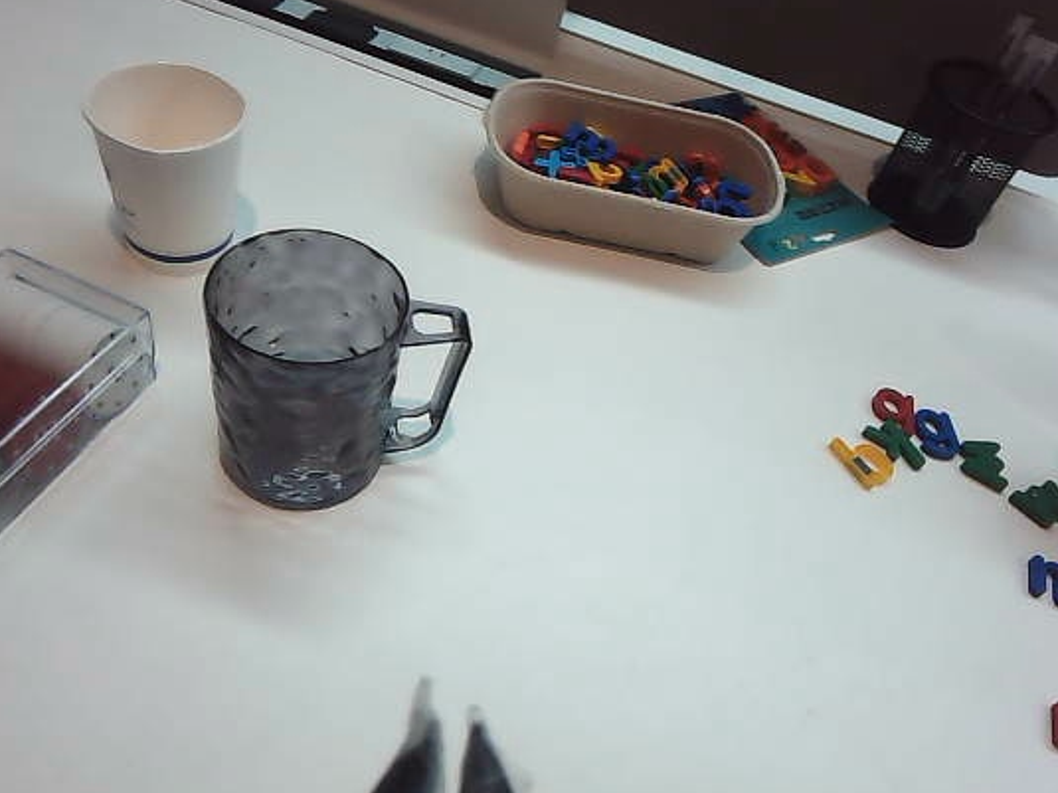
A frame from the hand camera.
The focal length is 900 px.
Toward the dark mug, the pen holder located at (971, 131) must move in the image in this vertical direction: down.
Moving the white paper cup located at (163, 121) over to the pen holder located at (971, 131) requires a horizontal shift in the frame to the right.
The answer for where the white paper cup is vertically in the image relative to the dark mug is up.
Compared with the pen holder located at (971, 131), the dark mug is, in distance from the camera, closer.
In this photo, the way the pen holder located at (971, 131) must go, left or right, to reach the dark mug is left.
